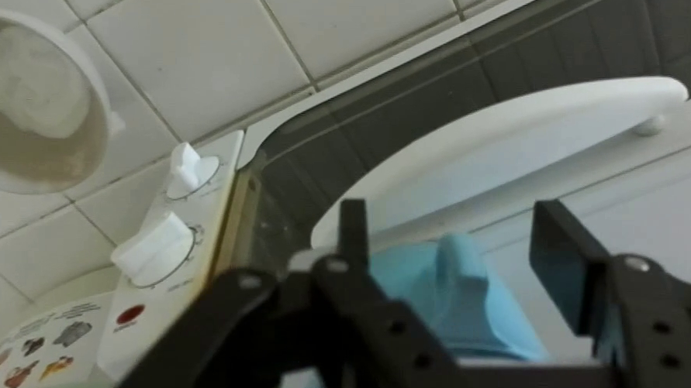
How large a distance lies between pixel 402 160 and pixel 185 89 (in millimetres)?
247

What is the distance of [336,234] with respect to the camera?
0.22 m

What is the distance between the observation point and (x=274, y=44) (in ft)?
1.26

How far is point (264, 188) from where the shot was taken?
33.2 cm

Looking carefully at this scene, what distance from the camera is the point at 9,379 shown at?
1.323ft

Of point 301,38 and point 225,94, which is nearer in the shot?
point 301,38

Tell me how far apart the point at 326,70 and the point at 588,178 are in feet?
0.77

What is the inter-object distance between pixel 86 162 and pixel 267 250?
0.557ft

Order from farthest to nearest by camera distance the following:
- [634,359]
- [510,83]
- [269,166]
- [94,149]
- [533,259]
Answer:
[94,149] → [269,166] → [510,83] → [533,259] → [634,359]

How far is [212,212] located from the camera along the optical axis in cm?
31.9

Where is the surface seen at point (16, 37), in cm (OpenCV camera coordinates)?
(-21.1, -10.1, 36.2)

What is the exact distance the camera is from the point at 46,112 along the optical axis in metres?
0.39

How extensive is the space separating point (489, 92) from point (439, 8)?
110 millimetres

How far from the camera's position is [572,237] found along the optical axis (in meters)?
0.14

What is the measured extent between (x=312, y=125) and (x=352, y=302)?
0.25 meters

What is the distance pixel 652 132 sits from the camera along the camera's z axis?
19.8 cm

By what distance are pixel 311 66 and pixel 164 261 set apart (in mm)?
173

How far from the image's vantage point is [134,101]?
1.343ft

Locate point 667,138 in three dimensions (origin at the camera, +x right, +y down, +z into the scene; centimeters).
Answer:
(11.2, -2.0, 19.7)

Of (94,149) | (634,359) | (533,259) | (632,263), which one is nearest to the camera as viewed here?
(634,359)

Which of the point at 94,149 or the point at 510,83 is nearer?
the point at 510,83

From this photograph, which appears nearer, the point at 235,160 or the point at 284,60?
the point at 235,160

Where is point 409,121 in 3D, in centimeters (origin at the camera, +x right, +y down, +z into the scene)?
(3.4, -4.0, 30.6)
